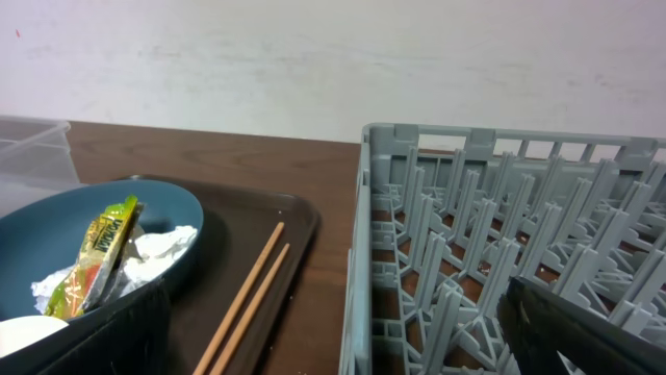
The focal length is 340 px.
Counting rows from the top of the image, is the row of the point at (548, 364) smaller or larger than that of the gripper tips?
larger
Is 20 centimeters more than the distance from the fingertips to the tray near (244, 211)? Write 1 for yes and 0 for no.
0
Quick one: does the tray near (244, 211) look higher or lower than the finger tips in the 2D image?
higher
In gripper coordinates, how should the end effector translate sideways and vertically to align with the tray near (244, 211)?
left by 10.9 centimeters, down by 13.3 centimeters
